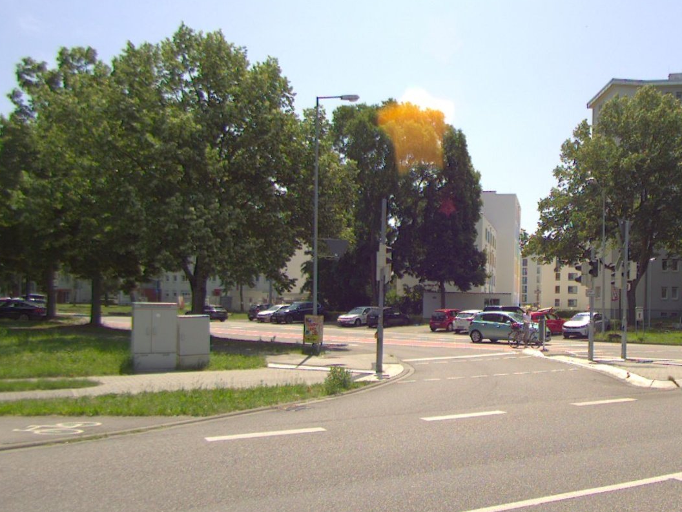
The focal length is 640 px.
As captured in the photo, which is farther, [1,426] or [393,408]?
[393,408]

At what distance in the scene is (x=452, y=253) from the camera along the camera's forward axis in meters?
61.5

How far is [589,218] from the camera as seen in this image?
1732 inches

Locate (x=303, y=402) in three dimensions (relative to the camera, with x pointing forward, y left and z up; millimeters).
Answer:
(10553, 595, -2312)

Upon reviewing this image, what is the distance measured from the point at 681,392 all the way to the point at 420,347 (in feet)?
45.7

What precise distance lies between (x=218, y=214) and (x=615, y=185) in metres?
31.1

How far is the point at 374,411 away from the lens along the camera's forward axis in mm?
9332

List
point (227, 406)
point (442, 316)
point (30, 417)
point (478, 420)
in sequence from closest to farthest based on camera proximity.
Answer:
point (478, 420) < point (30, 417) < point (227, 406) < point (442, 316)

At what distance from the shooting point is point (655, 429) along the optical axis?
7.49 metres

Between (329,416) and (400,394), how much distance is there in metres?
2.71

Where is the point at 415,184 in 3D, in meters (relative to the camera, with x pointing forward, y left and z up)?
(62.55, -7.39, 6.67)

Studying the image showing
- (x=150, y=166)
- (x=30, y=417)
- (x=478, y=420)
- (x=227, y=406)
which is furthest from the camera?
(x=150, y=166)

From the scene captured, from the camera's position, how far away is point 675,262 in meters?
58.7

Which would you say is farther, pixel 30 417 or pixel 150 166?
pixel 150 166

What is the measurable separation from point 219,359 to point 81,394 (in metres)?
6.30

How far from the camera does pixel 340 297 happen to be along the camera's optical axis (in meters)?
71.0

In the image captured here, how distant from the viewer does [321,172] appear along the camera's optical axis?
25625 mm

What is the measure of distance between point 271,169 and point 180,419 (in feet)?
68.4

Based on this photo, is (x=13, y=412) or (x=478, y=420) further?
(x=13, y=412)

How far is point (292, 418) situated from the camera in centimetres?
889

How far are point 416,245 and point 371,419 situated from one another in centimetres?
6352

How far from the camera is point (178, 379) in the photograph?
45.6 feet

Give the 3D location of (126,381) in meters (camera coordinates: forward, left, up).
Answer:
(13.52, 4.23, -2.45)
